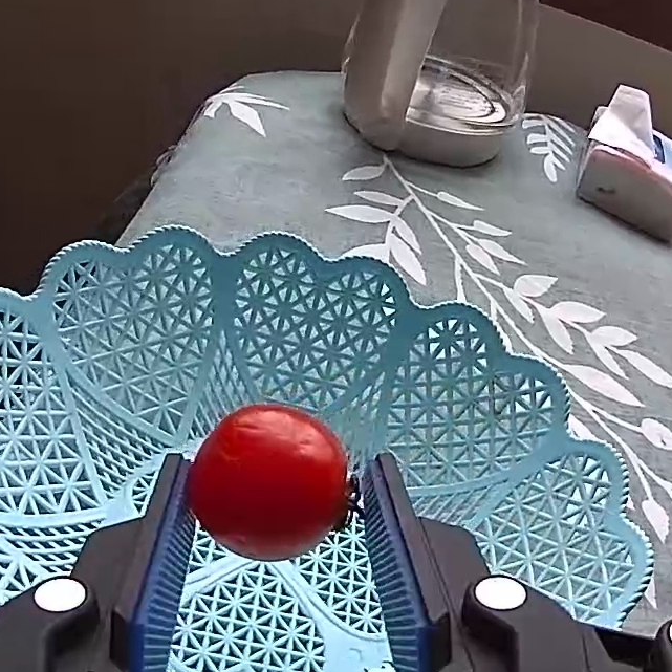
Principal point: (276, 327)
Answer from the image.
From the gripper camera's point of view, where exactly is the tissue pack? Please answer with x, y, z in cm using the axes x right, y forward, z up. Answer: (27.8, 43.8, 10.9)
